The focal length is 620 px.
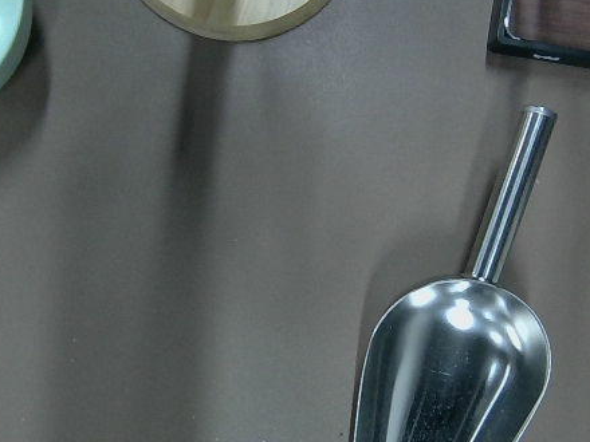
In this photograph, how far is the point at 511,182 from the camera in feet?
1.054

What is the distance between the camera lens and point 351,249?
1.202ft

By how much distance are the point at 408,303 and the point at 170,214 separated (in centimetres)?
14.6

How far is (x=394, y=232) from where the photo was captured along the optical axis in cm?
36.7

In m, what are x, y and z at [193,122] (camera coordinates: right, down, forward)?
(-0.060, -0.058, 0.369)

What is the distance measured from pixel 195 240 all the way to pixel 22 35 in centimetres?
14.1

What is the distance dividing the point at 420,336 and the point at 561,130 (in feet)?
0.509

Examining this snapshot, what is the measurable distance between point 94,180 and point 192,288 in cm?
8.6

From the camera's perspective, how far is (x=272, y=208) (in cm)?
36.7

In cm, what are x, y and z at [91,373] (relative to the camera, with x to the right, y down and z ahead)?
(-11.8, 8.9, 35.9)

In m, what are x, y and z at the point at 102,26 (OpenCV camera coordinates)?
(-0.113, -0.115, 0.372)

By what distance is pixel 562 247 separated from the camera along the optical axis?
14.50 inches

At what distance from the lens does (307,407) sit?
1.182 ft

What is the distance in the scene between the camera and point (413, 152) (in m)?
0.371

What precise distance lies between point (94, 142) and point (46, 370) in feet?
0.445

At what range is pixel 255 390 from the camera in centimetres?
36.0

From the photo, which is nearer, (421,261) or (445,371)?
(445,371)

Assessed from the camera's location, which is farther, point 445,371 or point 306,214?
point 306,214

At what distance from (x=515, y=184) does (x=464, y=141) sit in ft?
0.196

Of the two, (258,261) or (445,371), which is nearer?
(445,371)

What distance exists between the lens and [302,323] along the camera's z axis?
1.191ft
